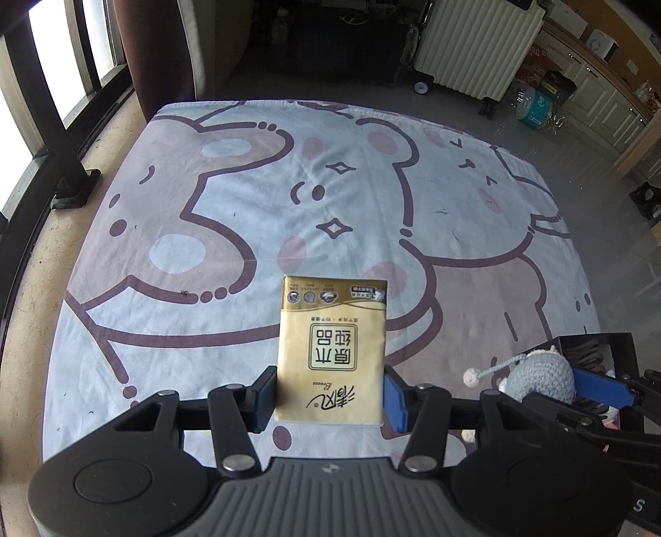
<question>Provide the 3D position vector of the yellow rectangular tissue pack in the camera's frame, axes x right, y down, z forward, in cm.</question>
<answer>(0.1, 2.3, 14.4)</answer>
